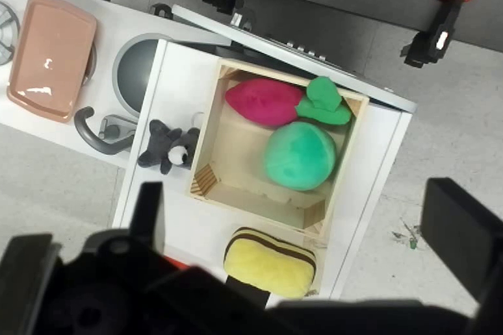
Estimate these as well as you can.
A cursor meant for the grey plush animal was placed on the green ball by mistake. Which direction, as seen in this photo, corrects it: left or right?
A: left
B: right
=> A
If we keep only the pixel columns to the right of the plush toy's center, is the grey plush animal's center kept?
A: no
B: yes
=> A
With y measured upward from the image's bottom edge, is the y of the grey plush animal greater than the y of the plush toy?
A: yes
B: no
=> A
